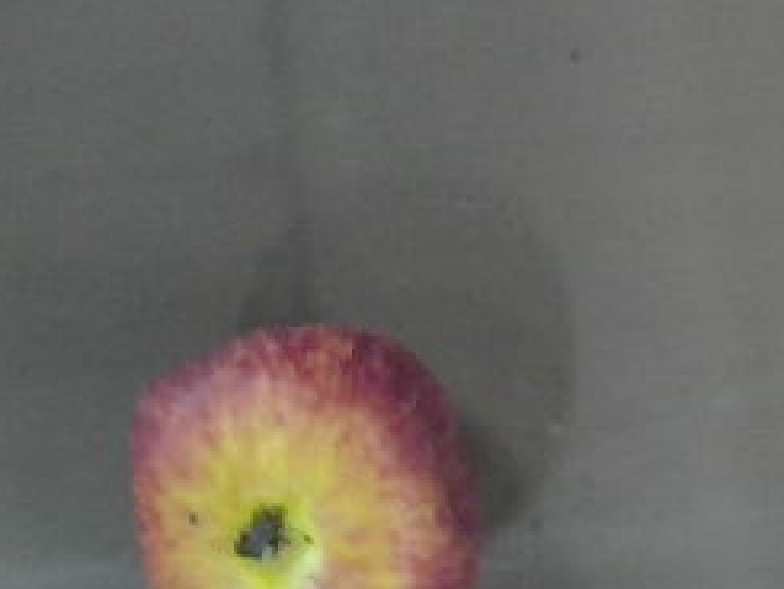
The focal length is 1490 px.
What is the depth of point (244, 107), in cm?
31.3
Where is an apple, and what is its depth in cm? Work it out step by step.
Pixel: (308, 510)
Edges: (141, 541), (471, 475)
Size in the image = √((471 - 141)² + (541 - 475)²) = 337 px
True size ≈ 6.1 cm
Distance = focal length · true size / size in the image = 1490 · 6.1 / 337 = 27.0 cm
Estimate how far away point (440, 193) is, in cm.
31.3
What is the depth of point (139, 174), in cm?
31.5
